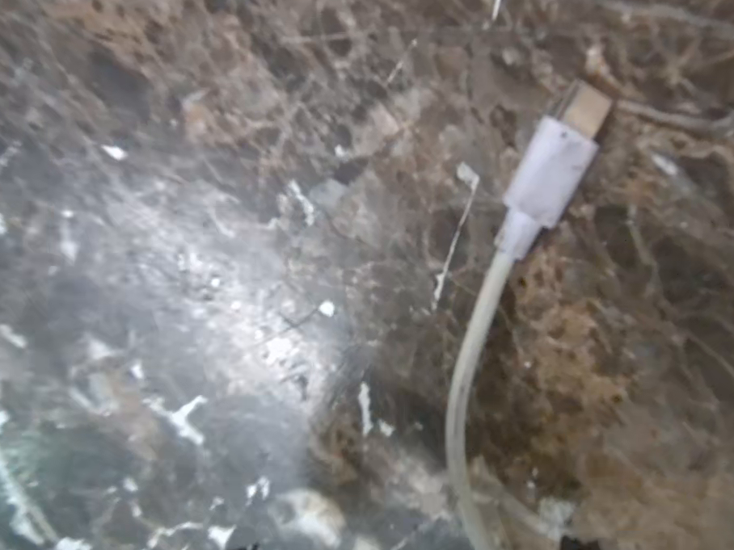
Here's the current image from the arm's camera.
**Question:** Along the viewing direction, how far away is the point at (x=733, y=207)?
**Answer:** Roughly 8.7 cm from the viewpoint.

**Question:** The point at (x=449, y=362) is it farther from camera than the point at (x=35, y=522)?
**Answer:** No

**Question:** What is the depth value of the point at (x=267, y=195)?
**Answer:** The point at (x=267, y=195) sits about 10.6 cm away.

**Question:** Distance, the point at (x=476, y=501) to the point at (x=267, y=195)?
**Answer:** Roughly 7.1 cm.

